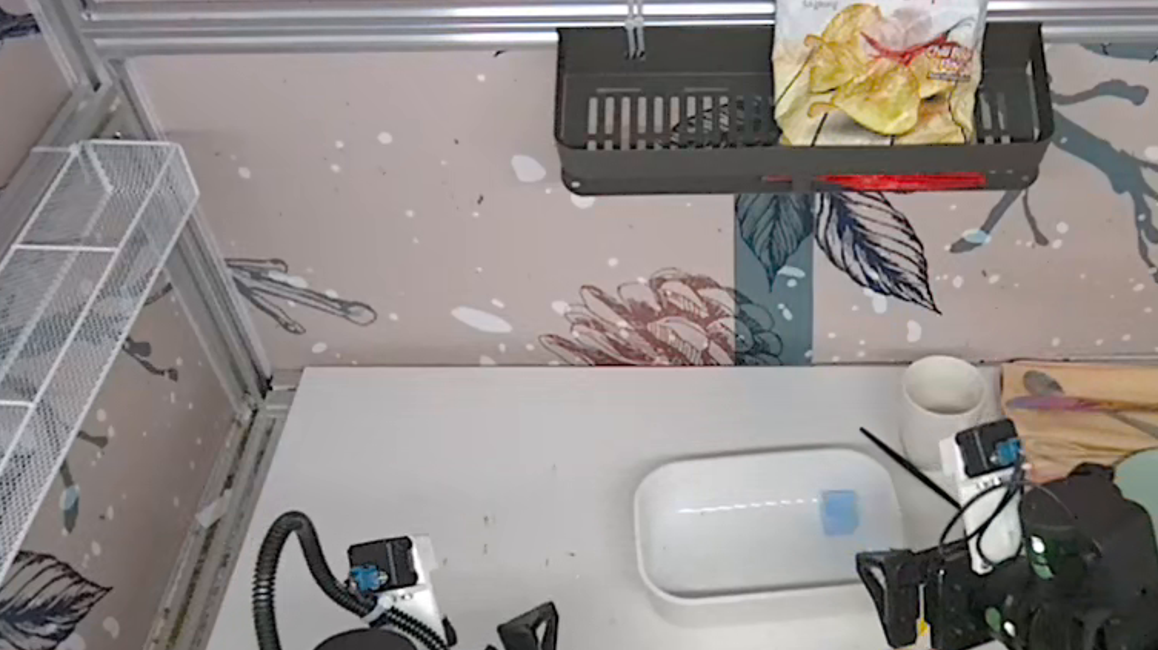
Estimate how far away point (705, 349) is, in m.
1.251
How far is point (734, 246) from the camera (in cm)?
116.5
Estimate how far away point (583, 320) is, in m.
1.223
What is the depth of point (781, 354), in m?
1.253
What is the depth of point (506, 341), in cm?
124.2
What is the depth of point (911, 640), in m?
0.741
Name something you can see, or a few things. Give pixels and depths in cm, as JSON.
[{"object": "iridescent cutlery on napkin", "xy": [1044, 394], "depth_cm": 119.0}]
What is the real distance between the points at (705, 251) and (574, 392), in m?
0.225
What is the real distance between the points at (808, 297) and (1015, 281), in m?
0.222
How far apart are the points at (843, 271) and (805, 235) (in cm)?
6.2
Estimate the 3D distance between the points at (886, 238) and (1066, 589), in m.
0.630
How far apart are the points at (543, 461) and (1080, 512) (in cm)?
65.4
